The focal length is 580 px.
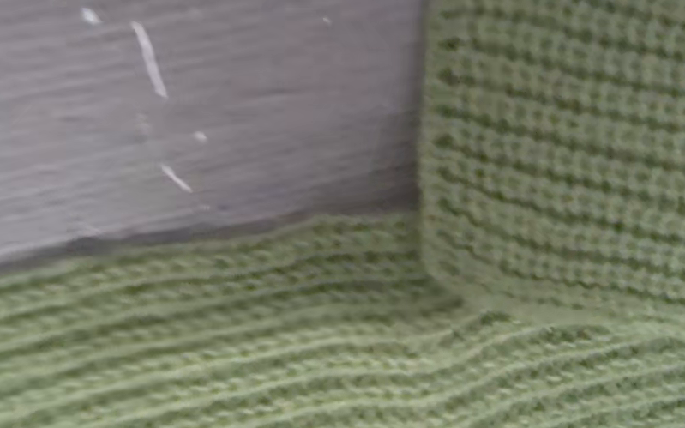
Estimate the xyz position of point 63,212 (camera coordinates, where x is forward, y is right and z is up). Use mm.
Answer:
(138, -67, 1)

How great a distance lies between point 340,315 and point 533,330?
0.171 feet

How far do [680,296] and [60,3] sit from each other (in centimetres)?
16.8

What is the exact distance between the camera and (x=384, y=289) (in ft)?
0.491

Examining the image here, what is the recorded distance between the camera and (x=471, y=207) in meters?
0.145

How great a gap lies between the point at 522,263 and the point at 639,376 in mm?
47

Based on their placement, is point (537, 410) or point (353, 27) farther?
point (537, 410)

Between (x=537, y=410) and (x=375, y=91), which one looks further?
(x=537, y=410)

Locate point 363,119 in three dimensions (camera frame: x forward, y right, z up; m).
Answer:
(0.141, 0.005, 0.022)

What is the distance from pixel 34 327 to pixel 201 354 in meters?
0.041

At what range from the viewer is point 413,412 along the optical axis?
15.7 cm

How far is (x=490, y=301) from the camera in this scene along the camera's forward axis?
0.498 feet

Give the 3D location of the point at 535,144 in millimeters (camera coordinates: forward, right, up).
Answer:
(143, 48, 16)

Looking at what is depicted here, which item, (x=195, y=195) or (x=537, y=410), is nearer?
(x=195, y=195)

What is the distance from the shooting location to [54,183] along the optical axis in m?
0.137

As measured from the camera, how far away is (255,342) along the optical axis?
0.493ft

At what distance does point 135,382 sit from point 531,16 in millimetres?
130

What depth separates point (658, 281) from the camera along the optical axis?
0.152 metres

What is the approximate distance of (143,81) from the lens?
134 millimetres

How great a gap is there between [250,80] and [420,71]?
4.1 cm

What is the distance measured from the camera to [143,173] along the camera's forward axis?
13.8 centimetres
